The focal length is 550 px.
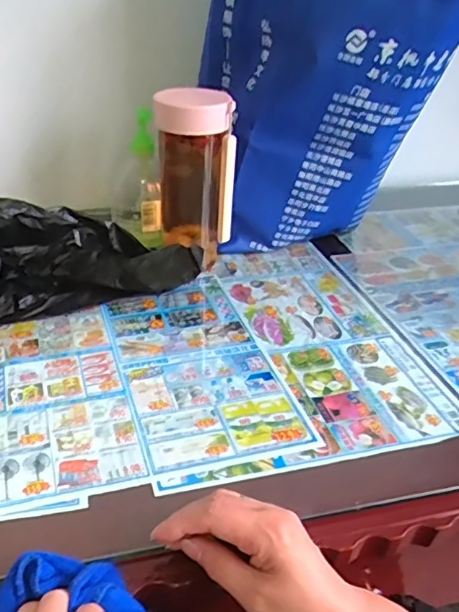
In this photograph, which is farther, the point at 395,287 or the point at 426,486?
the point at 395,287

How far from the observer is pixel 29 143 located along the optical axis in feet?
2.592

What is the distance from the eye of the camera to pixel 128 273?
0.603 m

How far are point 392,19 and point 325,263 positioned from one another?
0.272 m

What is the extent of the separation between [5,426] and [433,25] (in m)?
0.538

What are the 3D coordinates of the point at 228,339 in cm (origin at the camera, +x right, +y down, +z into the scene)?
(-0.2, 3.6, 56.9)

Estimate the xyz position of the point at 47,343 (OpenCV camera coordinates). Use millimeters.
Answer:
(-186, 39, 547)

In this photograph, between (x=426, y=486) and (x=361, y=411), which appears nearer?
(x=426, y=486)

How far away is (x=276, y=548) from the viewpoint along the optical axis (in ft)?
1.027

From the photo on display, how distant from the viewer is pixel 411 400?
0.510 metres

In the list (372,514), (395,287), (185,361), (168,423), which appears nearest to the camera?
(372,514)

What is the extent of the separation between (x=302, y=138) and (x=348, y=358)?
255mm

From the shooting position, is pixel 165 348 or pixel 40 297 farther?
pixel 40 297

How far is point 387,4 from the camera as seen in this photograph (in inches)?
22.00

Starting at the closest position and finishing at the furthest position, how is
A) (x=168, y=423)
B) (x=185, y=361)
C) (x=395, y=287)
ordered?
(x=168, y=423) → (x=185, y=361) → (x=395, y=287)

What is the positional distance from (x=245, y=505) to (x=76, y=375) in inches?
9.43

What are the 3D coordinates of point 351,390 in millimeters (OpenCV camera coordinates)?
(113, 80, 515)

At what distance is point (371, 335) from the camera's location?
0.592m

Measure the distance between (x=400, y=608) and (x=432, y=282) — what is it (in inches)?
16.89

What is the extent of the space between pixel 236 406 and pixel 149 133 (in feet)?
1.187

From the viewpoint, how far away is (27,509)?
14.95 inches

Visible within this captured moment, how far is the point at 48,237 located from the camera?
63.6 cm

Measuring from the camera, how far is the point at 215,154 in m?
0.615
